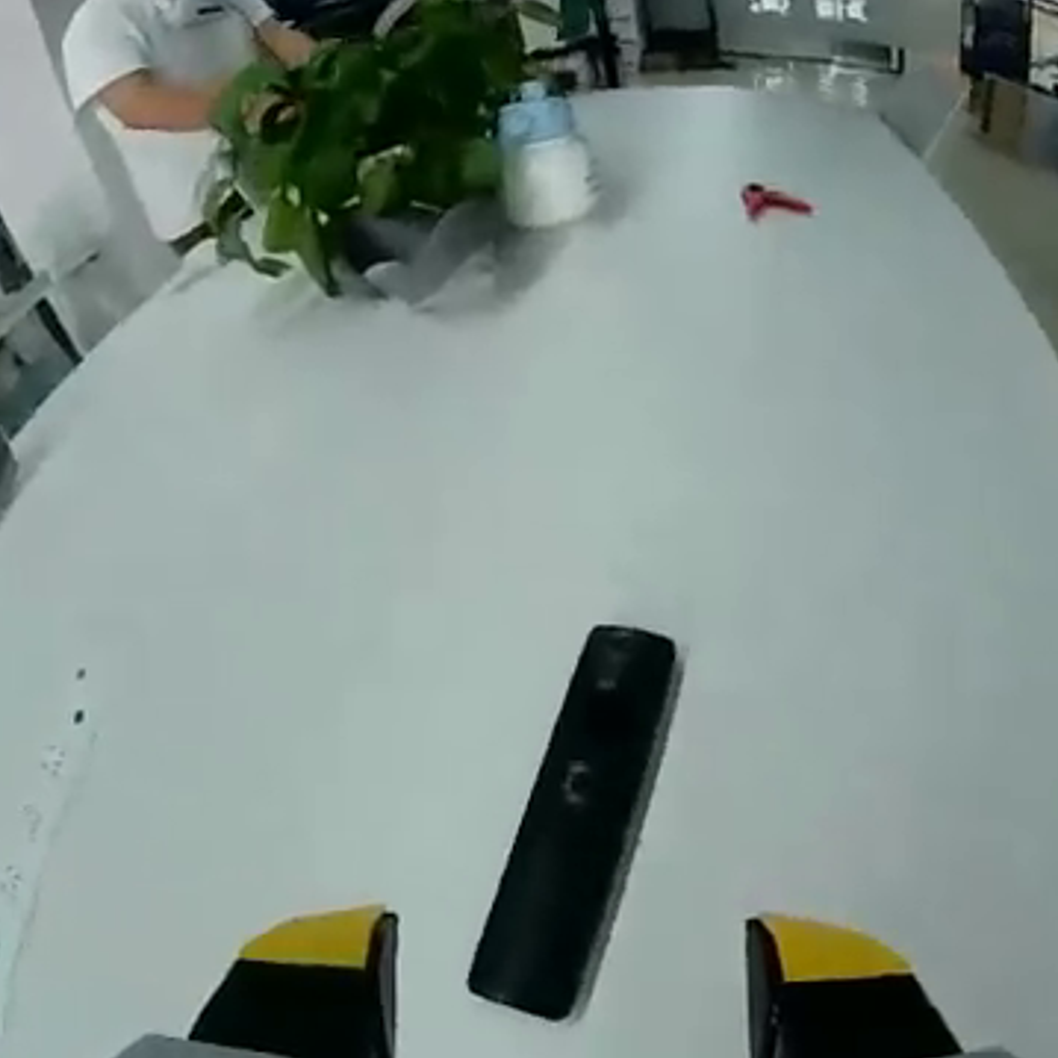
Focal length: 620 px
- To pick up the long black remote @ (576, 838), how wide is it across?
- 3.8 centimetres
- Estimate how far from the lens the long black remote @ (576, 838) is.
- 20.8 centimetres
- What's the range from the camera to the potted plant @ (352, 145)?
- 39.0 centimetres
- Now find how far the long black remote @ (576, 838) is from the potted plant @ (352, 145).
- 53.6 centimetres
